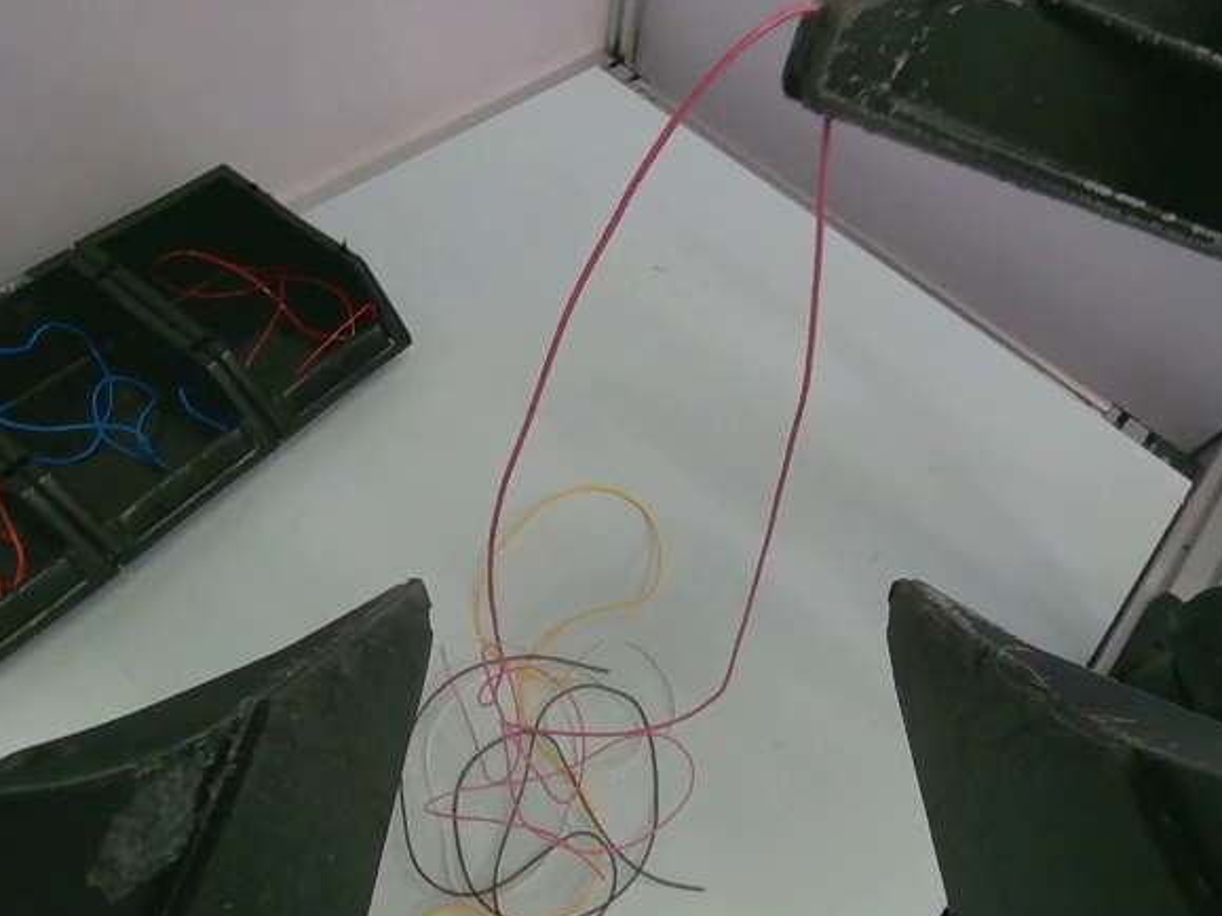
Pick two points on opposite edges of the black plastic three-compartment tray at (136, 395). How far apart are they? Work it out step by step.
Real size ~ 18.5 cm
Opposite edges: (26, 276), (202, 503)
Size in pixels = sqrt((202 - 26)**2 + (503 - 276)**2) = 287 px
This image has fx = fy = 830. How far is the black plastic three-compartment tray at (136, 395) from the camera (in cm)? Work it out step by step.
Distance = focal length * real size / size in pixels = 830 * 18.5 / 287 = 53.5 cm
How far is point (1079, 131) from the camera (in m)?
0.131
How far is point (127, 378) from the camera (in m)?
0.576
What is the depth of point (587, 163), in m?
0.786
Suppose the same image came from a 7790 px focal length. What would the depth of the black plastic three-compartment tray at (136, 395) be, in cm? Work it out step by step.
Distance = focal length * real size / size in pixels = 7790 * 18.5 / 287 = 502.1 cm
